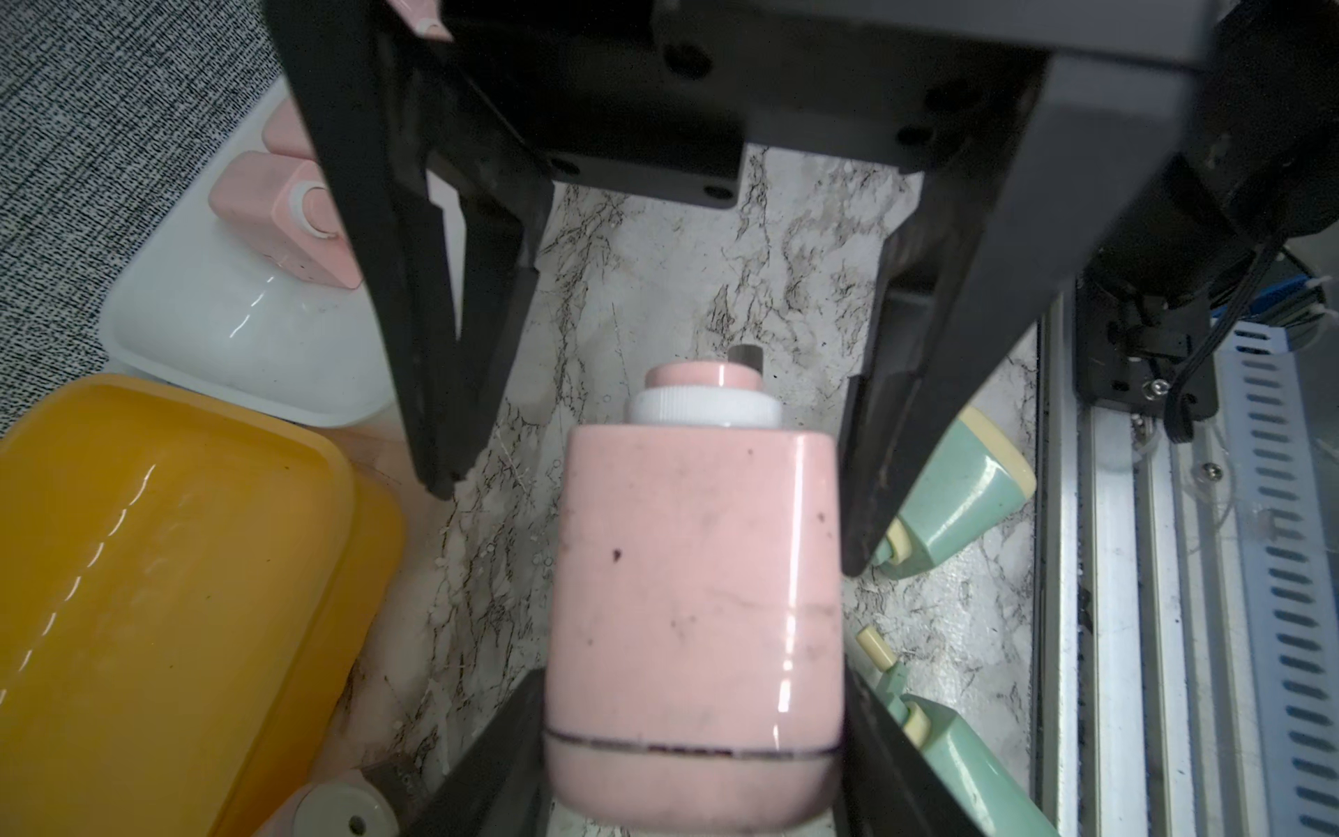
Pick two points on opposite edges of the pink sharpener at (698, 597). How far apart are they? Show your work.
Real span ≈ 5.0 cm
Endpoints: (552, 597), (841, 597)
Apparent span = 841 − 552 = 289 px
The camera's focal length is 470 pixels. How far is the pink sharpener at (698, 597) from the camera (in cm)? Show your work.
Depth = focal length × real span ÷ apparent span = 470 × 5.0 ÷ 289 = 8.1 cm
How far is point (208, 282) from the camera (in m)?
0.35
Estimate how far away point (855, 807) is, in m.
0.08
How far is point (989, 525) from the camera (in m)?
0.20
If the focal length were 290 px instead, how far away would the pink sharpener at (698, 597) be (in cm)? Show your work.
Depth = focal length × real span ÷ apparent span = 290 × 5.0 ÷ 289 = 5.0 cm
